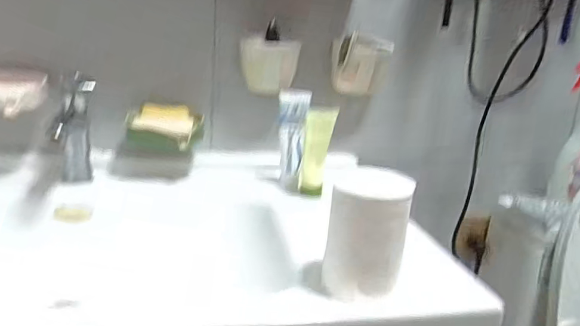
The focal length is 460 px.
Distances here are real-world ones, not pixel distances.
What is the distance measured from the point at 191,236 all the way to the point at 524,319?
712 millimetres

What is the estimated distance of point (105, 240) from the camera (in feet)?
2.372

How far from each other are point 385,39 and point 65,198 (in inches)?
25.54

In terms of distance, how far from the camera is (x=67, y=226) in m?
0.727

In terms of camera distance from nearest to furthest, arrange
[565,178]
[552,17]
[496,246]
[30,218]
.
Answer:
[30,218]
[552,17]
[565,178]
[496,246]

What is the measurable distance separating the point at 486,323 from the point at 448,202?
1.735ft

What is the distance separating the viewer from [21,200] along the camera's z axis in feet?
2.429

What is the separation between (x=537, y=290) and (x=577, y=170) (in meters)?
0.258

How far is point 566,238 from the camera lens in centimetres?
87.6

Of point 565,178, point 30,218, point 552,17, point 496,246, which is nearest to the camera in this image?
point 30,218

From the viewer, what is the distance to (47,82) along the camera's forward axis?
757 mm

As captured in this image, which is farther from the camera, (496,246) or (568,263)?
(496,246)

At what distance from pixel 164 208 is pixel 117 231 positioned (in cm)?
8.3

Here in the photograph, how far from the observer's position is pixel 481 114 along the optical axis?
90.9cm

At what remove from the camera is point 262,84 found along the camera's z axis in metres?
0.814

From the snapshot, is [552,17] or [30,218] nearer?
[30,218]

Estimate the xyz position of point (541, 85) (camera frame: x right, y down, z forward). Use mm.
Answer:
(542, -167, 986)

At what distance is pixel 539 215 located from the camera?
934 millimetres

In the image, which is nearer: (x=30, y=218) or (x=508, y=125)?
(x=30, y=218)

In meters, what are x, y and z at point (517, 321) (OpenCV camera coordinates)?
(0.480, 0.335, 0.966)

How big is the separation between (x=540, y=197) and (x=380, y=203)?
672 mm

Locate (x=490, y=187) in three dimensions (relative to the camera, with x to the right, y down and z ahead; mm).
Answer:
(458, 55, 1046)

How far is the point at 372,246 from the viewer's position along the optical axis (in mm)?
458
